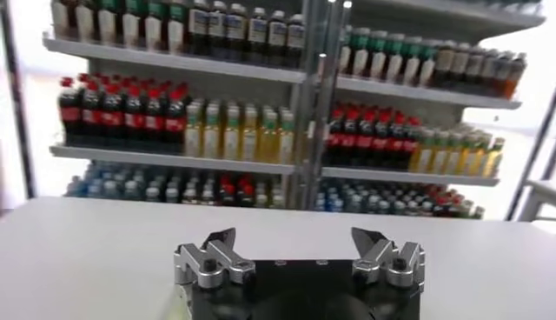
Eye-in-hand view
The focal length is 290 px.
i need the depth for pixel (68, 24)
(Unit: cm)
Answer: 94.3 centimeters.
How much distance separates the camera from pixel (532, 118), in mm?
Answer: 2019 millimeters.
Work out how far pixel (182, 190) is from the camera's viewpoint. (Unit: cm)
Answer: 120.9 centimeters.
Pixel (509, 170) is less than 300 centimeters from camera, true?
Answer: Yes.
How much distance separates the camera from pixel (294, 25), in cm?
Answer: 105.6 centimeters.
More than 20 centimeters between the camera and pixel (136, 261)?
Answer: Yes.
